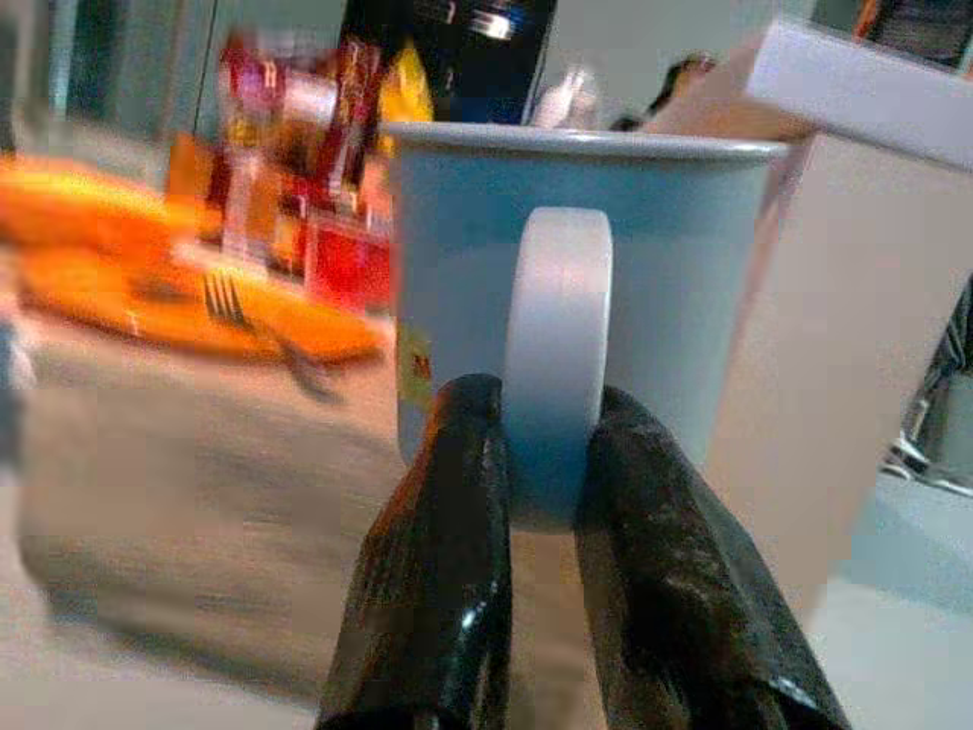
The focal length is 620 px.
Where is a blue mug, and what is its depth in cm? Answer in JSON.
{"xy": [578, 289], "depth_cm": 8.3}
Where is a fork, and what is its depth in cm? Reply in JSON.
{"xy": [225, 301], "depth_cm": 45.1}
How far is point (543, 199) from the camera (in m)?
0.10
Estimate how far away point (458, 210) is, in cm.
10.9
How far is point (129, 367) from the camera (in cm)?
32.7
